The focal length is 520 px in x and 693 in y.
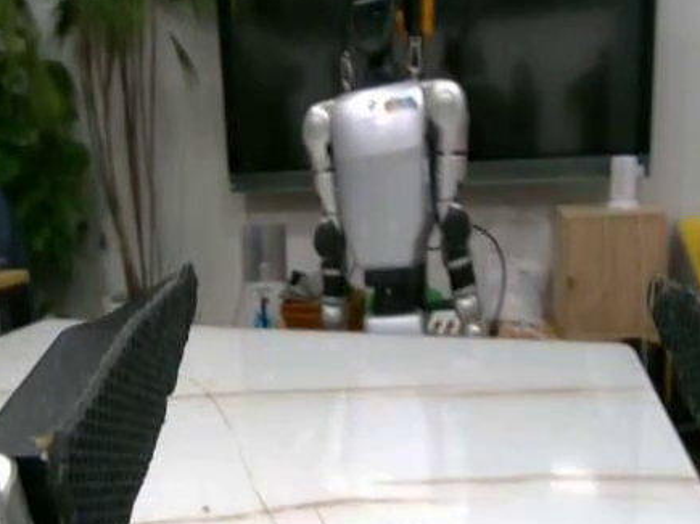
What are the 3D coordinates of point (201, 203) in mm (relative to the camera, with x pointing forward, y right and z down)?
(2908, -810, -240)

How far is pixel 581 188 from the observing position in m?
2.256

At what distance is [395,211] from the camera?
3.461 feet

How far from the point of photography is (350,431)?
67.1 cm

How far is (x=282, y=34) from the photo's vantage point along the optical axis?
250.9 cm

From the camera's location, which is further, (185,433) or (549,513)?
(185,433)

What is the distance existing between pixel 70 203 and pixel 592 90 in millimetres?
2621

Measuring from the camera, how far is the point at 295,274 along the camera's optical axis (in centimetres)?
252.3

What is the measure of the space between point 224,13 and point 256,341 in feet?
6.317

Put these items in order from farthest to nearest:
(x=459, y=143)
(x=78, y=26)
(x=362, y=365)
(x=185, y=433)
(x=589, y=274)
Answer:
(x=78, y=26), (x=589, y=274), (x=459, y=143), (x=362, y=365), (x=185, y=433)

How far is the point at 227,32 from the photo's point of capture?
102.06 inches

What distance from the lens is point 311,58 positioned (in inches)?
97.75

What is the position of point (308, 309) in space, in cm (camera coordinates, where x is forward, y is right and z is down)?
(242.6, -18.9, 16.6)

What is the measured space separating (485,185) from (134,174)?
1.815 meters

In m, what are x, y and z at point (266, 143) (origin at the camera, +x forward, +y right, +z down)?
(2.618, -0.410, -0.438)

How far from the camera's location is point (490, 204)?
2384 millimetres

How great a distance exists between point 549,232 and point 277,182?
4.253ft

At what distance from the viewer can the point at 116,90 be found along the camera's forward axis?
2781 mm

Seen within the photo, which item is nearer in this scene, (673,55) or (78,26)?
(673,55)

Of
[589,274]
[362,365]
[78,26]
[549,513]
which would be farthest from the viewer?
[78,26]

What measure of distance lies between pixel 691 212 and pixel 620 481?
1.989 metres

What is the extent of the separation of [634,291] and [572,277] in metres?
0.238

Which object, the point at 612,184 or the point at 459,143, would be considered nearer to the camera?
the point at 459,143
